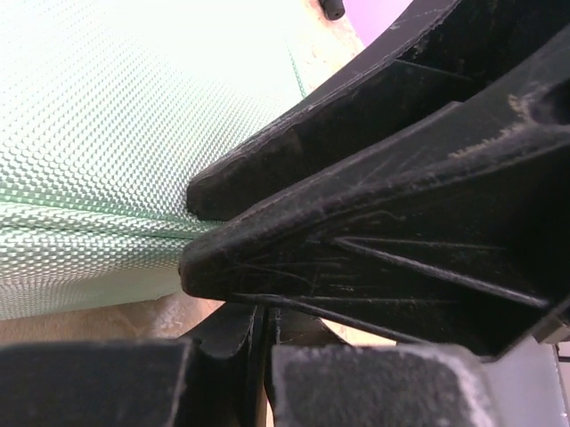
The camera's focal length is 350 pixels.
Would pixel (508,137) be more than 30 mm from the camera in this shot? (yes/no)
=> yes
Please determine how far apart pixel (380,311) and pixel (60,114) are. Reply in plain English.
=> Looks like 89 mm.
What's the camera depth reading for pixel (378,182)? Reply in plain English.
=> I'd say 63 mm.
